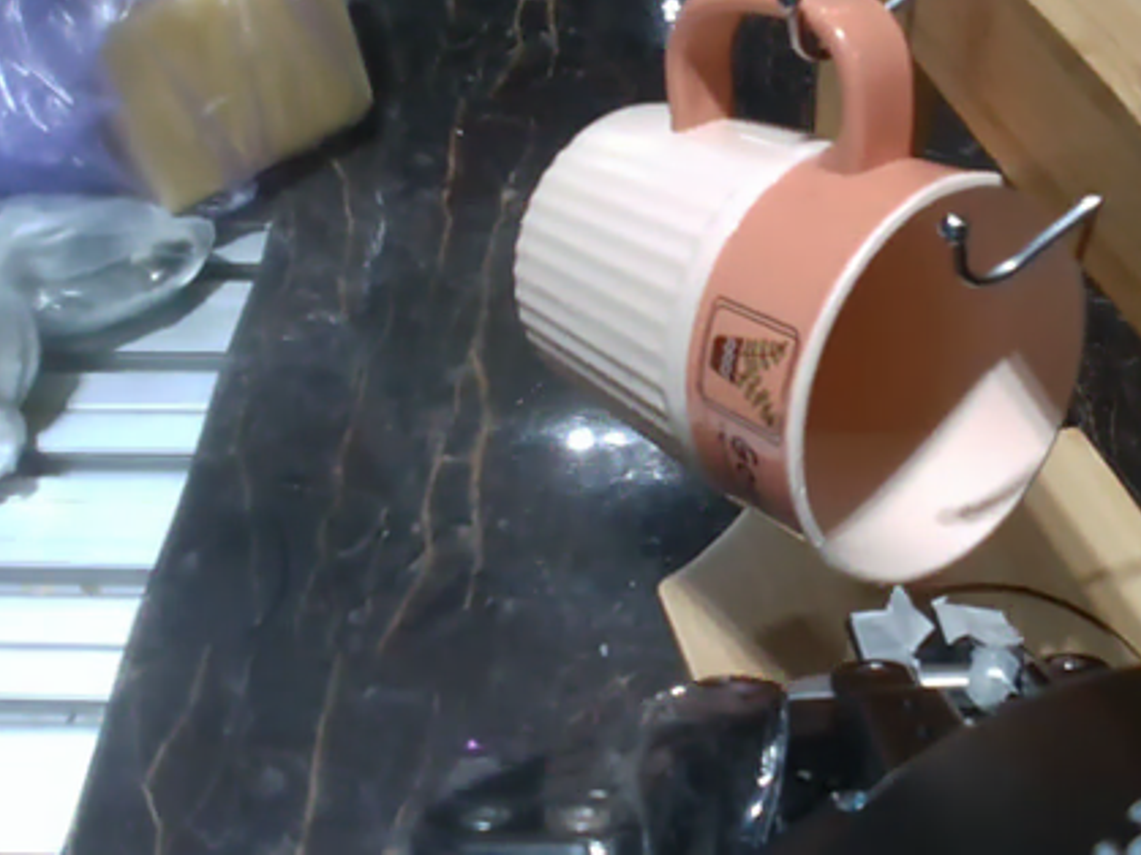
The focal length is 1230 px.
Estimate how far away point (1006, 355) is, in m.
0.274
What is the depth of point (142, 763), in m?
0.354
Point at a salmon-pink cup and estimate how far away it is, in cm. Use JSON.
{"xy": [742, 295], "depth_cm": 22.8}
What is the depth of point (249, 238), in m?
0.480
